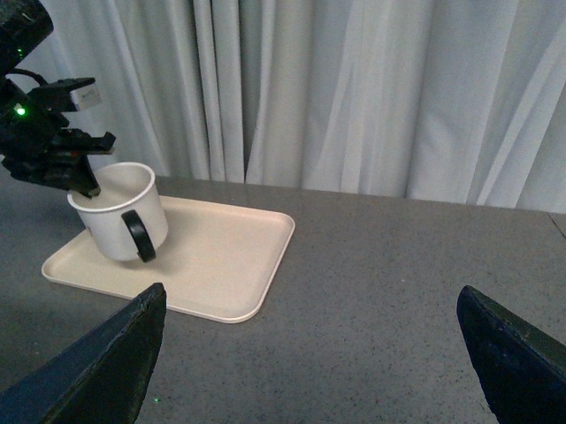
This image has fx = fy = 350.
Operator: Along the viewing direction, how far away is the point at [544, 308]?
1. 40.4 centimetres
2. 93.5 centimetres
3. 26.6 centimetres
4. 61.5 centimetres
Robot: 1
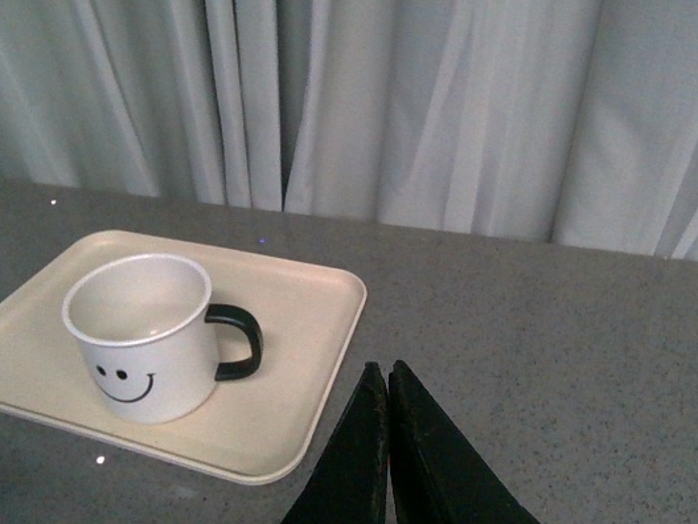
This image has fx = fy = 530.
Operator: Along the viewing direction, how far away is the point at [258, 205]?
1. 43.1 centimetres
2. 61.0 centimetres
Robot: 2
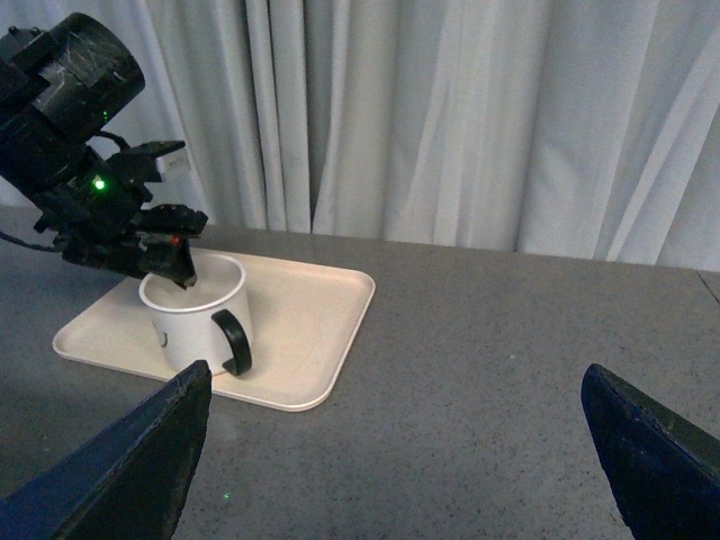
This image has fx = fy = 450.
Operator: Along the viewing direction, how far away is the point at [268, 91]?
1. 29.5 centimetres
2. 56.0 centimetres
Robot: 2
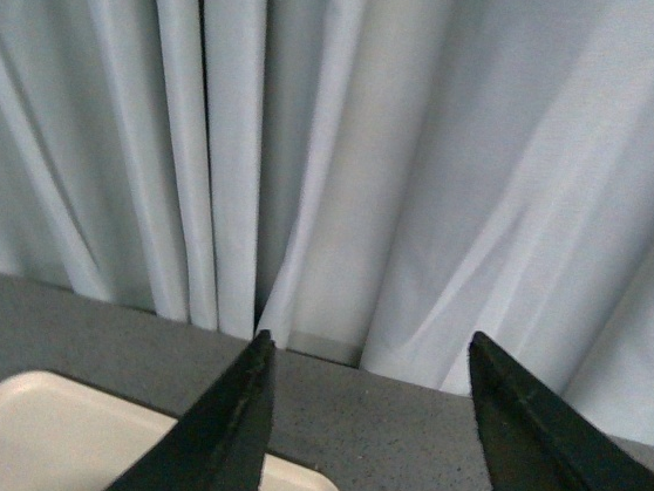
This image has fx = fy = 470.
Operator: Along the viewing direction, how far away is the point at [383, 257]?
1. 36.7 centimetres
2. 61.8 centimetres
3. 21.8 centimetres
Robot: 1
